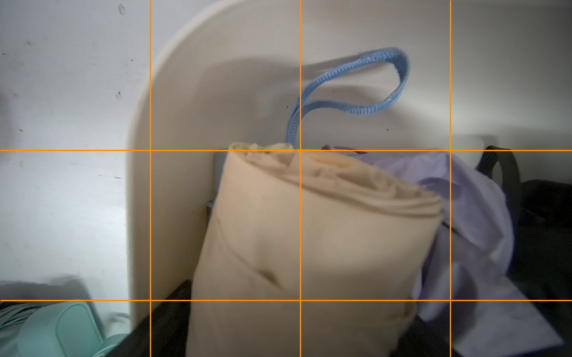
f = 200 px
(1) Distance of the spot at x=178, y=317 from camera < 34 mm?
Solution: no
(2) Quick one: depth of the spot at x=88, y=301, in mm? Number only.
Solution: 153
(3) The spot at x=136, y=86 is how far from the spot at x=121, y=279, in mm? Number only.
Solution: 132
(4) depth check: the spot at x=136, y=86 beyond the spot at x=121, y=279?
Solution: no
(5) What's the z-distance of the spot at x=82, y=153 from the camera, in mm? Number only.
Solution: 137
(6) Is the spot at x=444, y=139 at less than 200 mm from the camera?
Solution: yes
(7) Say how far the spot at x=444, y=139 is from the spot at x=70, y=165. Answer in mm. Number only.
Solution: 252
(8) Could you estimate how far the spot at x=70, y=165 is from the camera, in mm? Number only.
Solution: 138
